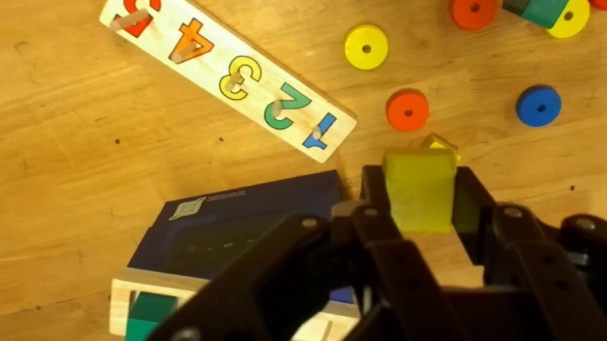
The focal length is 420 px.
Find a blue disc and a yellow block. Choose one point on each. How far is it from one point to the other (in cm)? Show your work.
Blue disc: pixel (538, 106), depth: about 37.6 cm
Yellow block: pixel (421, 191), depth: about 16.2 cm
Gap across the image: about 15.3 cm
Depth gap = 37.6 - 16.2 = 21.4 cm
Straight-line distance = sqrt(gap across the image^2 + depth gap^2) = sqrt(15.3^2 + 21.4^2) = 26.3 cm
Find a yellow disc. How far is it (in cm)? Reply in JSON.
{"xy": [365, 46], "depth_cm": 35.0}
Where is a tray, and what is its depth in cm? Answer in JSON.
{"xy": [119, 306], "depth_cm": 28.5}
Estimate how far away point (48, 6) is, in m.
0.327
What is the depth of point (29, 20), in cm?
33.2
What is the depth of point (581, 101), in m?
0.385
